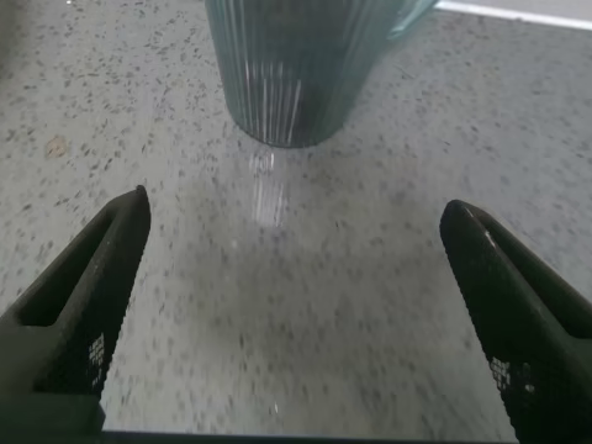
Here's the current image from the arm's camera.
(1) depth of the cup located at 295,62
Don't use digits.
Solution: six inches
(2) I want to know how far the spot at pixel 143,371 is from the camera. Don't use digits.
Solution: seven inches
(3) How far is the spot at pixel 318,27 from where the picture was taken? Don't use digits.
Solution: five inches
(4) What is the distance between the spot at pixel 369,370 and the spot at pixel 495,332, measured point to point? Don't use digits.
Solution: four inches
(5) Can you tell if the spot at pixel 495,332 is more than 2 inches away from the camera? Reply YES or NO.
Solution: YES
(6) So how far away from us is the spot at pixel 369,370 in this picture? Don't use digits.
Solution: seven inches
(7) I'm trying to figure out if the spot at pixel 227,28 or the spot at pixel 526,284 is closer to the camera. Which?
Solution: the spot at pixel 526,284
